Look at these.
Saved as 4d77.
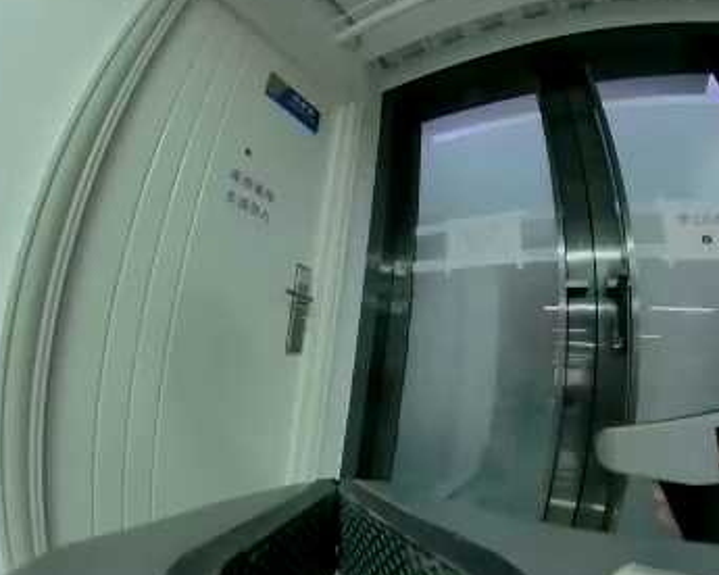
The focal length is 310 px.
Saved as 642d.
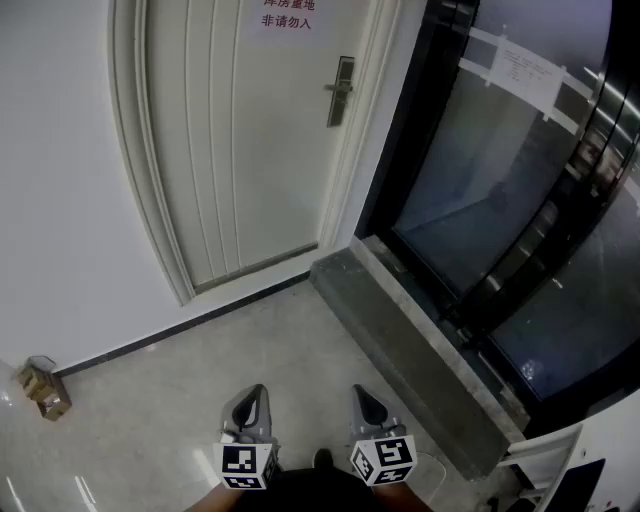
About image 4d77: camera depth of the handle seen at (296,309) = 44 inches
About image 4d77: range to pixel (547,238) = 45 inches
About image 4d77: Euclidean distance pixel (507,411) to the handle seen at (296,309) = 34 inches
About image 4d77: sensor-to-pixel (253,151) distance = 40 inches
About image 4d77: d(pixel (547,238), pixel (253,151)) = 44 inches
